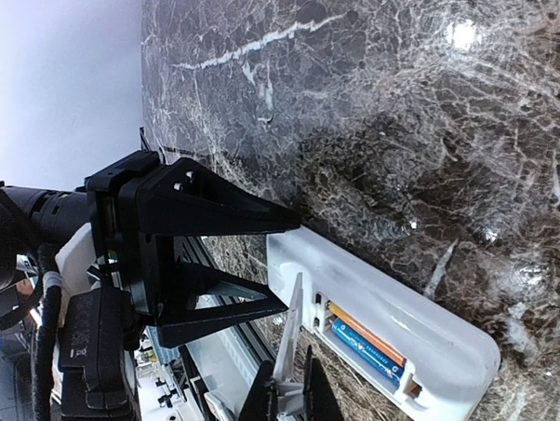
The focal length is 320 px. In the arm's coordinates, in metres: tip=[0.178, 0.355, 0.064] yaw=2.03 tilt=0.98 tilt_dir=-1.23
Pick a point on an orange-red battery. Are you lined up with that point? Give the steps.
Orange-red battery: pixel (365, 331)
Going straight down, the gripper lands at: (366, 330)
Error right in the image: about -0.003 m
Error up in the image: about -0.003 m
Image right, in the arm's axes = (cos(yaw), sin(yaw)) = (cos(2.03), sin(2.03)) = (-0.443, 0.896)
Image up, in the arm's axes = (-sin(yaw), cos(yaw)) = (-0.896, -0.443)
Move = error right * image right + error up * image up = -0.003 * (-0.443, 0.896) + (-0.003) * (-0.896, -0.443) = (0.004, -0.001) m
New position = tip + move = (0.178, 0.355) + (0.004, -0.001) = (0.182, 0.354) m
Distance to move = sqrt(0.004^2 + (-0.001)^2) = 0.004 m
Lined up (within 0.02 m)? 0.004 < 0.02, so yes
